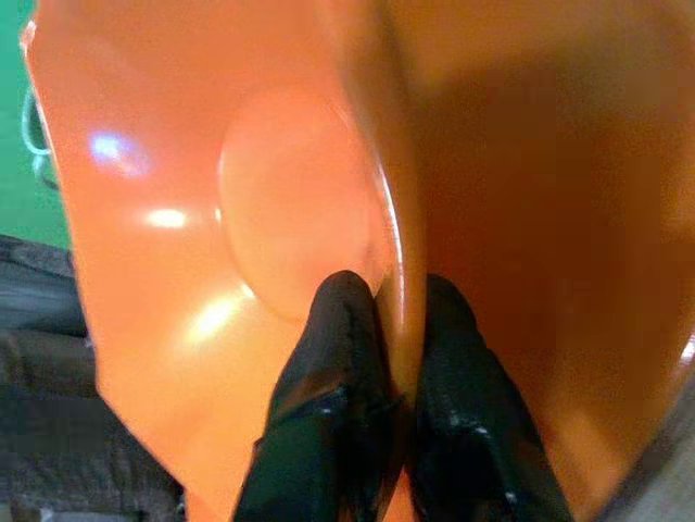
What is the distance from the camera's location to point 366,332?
0.068 meters

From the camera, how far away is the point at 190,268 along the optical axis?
0.651 feet

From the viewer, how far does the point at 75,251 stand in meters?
0.194

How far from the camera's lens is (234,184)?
17.8 centimetres

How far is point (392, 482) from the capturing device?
0.068 meters

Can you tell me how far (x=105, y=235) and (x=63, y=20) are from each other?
0.276 feet

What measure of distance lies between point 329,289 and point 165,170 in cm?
14.1

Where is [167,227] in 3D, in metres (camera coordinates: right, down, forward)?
(-0.081, -0.013, 0.197)

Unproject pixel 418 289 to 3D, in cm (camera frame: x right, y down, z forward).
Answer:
(1.1, 0.5, 6.7)

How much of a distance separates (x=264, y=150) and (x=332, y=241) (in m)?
0.045

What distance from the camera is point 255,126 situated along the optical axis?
0.522 feet

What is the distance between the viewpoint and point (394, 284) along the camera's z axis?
0.223ft

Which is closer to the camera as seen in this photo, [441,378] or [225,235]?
[441,378]

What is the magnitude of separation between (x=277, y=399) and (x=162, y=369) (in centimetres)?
15.6

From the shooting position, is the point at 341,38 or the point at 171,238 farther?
the point at 171,238

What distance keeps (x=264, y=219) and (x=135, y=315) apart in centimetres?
8.2

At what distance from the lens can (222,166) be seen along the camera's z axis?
0.180 m

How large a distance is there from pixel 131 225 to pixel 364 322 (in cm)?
16.2

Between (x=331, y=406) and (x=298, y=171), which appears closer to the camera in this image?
(x=331, y=406)

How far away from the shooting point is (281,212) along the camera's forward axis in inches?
6.35

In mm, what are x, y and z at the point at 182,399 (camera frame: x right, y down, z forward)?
(-73, 63, 193)
